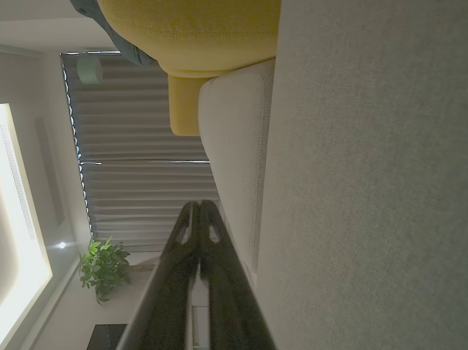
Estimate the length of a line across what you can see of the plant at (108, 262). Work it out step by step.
Actual span ≈ 70.7 cm
Opposite edges: (83, 283), (123, 251)
Span in the image = √((123 - 83)² + (283 - 251)²) = 51 px
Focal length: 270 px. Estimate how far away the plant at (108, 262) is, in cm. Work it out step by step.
Distance = focal length × actual span / span in the image = 270 × 70.7 / 51 = 374.3 cm
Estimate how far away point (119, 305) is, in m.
3.38
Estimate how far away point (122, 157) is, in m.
3.93
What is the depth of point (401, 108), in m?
0.14
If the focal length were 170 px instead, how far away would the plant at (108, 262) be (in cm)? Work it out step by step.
Distance = focal length × actual span / span in the image = 170 × 70.7 / 51 = 235.7 cm
